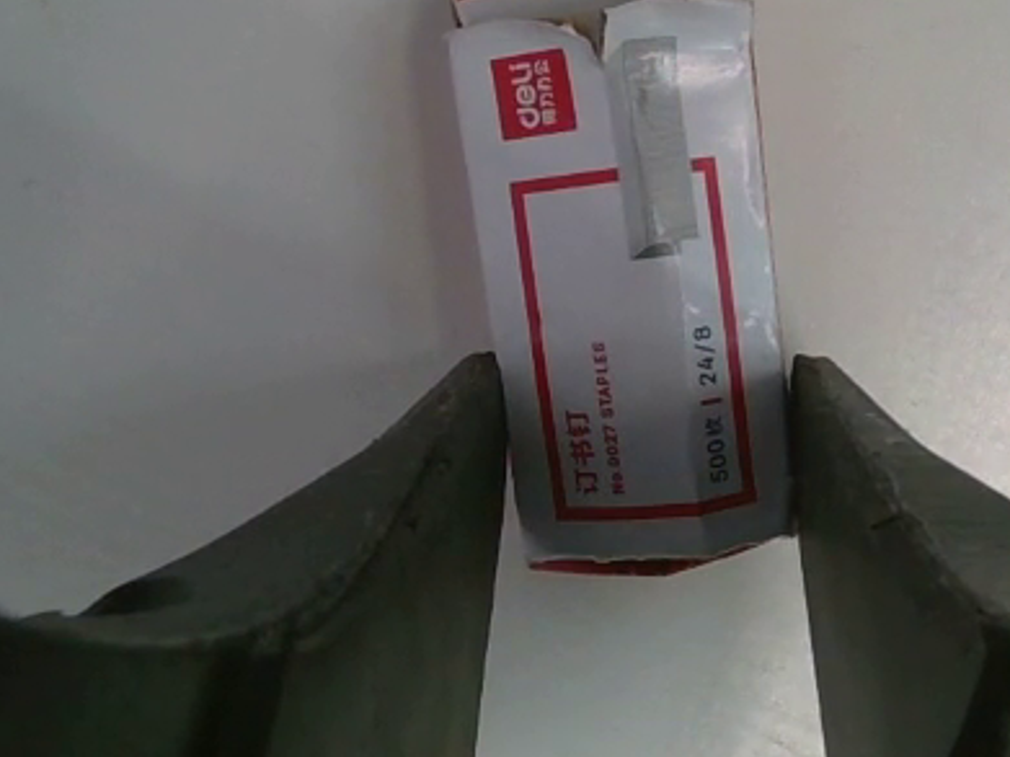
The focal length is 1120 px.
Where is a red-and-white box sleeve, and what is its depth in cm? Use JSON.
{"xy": [634, 311], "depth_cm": 13.4}
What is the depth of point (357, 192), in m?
0.15
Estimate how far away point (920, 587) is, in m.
0.08
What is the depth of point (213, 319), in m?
0.15
